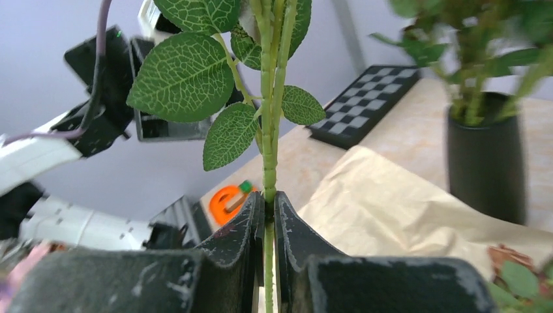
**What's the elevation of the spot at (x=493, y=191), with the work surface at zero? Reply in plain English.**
Relative to the work surface, the height of the spot at (x=493, y=191) is 4.4 in.

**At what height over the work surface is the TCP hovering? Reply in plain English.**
To bring its tips level with the work surface, the hand must descend 14.2 in.

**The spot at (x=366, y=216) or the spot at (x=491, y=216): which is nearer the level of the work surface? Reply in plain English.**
The one that's lower is the spot at (x=366, y=216).

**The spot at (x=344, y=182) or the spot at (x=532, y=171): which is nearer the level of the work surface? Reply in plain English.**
Of the spot at (x=344, y=182) and the spot at (x=532, y=171), the spot at (x=532, y=171) is lower.

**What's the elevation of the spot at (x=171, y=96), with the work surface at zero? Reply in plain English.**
Measured up from the work surface, the spot at (x=171, y=96) is at 17.1 in.

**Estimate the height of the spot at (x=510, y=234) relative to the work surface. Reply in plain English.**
Relative to the work surface, the height of the spot at (x=510, y=234) is 1.1 in.

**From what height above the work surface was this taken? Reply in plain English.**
The camera is 18.0 in above the work surface.

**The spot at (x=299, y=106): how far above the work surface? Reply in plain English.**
Measured up from the work surface, the spot at (x=299, y=106) is at 15.4 in.

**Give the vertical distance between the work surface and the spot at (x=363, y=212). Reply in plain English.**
Relative to the work surface, the height of the spot at (x=363, y=212) is 1.1 in.

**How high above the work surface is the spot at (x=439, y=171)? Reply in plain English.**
Relative to the work surface, the height of the spot at (x=439, y=171) is 0.0 in.

